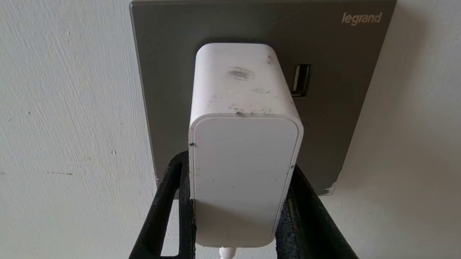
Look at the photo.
Would the white adapter at pixel (245, 167) make it through a 6cm-wide passage? True or false?
true
Which is farther away in this picture, the dark grey wall socket at pixel (330, 118) or the white adapter at pixel (245, 167)?
the dark grey wall socket
How long does the white adapter at pixel (245, 167) measure from end to end in cm?
7.4cm
